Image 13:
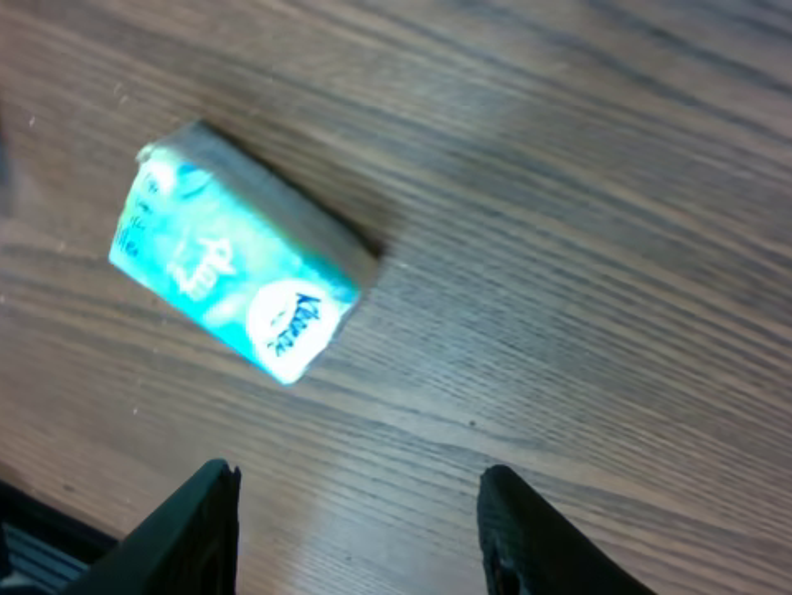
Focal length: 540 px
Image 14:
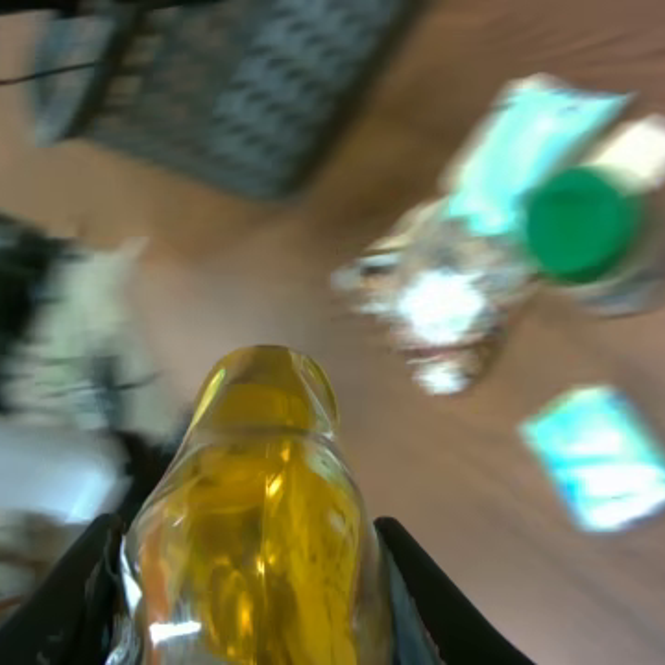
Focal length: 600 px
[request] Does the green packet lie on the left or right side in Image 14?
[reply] right
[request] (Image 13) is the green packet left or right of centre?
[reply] left
